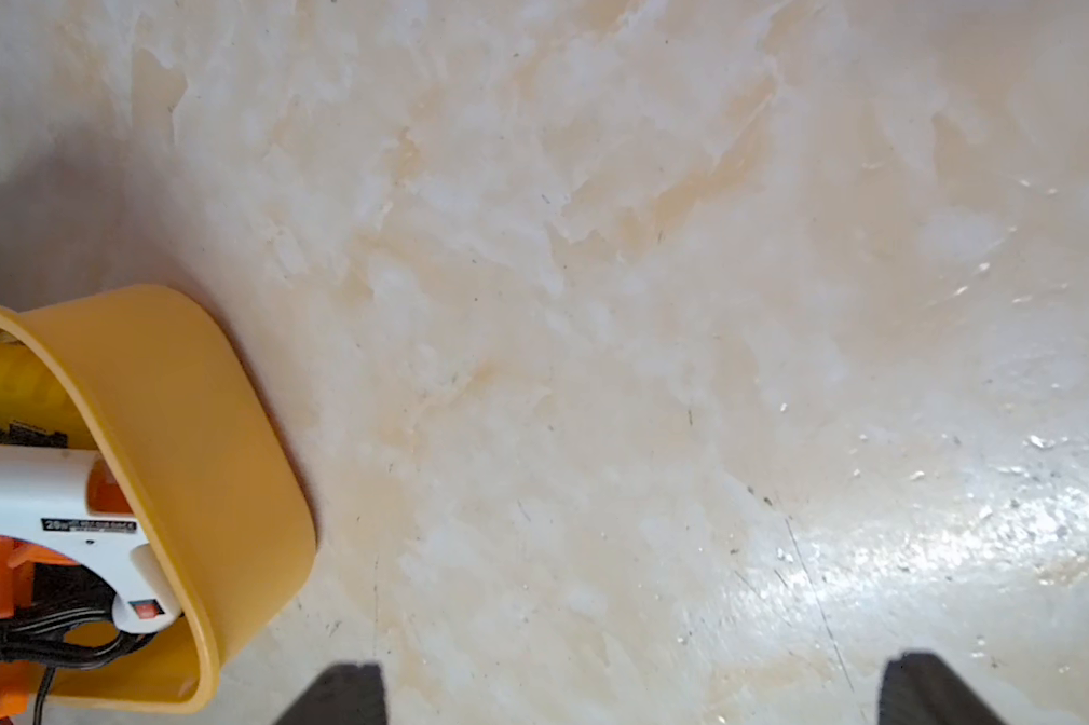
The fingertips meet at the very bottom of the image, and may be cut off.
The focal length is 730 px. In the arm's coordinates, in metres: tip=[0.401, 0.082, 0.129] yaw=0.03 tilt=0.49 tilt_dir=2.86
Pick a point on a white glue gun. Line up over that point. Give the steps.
White glue gun: pixel (23, 492)
Going straight down, the gripper lands at: (825, 374)
Error right in the image: about -0.280 m
Error up in the image: about -0.074 m
Image right, in the arm's axes = (cos(yaw), sin(yaw)) = (cos(0.03), sin(0.03)) = (1.000, 0.030)
Image up, in the arm's axes = (-sin(yaw), cos(yaw)) = (-0.030, 1.000)
Move = error right * image right + error up * image up = -0.280 * (1.000, 0.030) + (-0.074) * (-0.030, 1.000) = (-0.278, -0.082) m
Target = tip + move = (0.401, 0.082) + (-0.278, -0.082) = (0.123, 0.000) m
Length of the move = sqrt((-0.278)^2 + (-0.082)^2) = 0.290 m
Lined up already (within 0.02 m)? 0.290 >= 0.02, so no
